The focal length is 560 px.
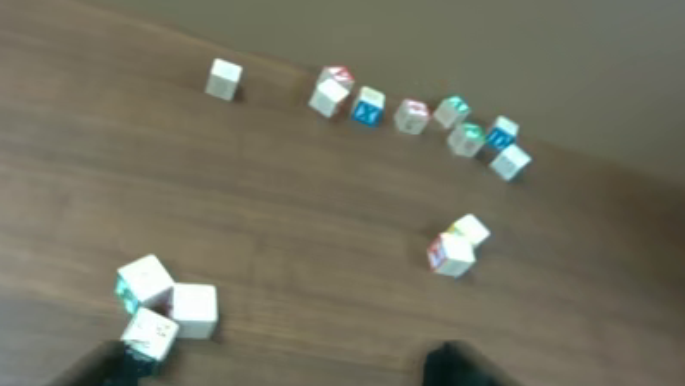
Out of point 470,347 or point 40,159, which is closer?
point 40,159

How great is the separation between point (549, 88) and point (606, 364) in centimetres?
35.1

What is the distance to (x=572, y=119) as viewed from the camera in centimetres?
79.8

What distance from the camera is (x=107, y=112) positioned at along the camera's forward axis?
0.52m

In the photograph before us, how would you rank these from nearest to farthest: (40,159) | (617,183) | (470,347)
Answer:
(40,159), (470,347), (617,183)

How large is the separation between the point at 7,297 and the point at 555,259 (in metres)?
0.55

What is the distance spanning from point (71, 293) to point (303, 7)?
412mm

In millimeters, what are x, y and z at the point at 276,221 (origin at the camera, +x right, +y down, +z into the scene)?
(-63, 26, 521)

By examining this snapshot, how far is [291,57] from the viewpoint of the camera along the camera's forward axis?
27.35 inches

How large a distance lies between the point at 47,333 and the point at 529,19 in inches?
23.73

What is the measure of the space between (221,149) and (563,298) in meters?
0.39

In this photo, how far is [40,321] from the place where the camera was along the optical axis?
1.225 ft

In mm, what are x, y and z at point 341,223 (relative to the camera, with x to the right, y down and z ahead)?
(-2, 29, 553)

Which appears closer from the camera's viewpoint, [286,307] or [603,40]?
[286,307]

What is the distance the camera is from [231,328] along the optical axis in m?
0.43

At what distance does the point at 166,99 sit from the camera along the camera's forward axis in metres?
0.56

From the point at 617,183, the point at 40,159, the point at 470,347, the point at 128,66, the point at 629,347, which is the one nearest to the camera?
the point at 40,159

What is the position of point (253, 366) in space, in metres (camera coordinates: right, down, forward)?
(-0.067, 0.130, 0.421)

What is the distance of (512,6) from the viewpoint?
65.9 centimetres

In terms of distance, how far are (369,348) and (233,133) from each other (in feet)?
0.83

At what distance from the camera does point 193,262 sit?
455 mm

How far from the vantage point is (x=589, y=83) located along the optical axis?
752 mm

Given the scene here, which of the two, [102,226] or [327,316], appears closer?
[102,226]
